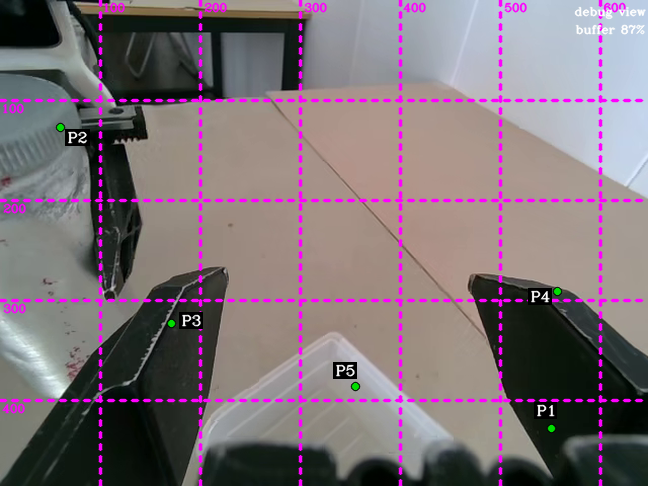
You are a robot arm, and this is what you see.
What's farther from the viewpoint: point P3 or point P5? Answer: point P5
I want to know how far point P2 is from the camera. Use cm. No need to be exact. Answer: 10
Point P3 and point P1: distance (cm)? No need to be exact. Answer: 7
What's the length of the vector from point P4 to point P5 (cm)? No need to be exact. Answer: 20
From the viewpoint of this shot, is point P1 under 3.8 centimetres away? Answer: no
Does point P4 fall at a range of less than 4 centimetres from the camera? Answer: no
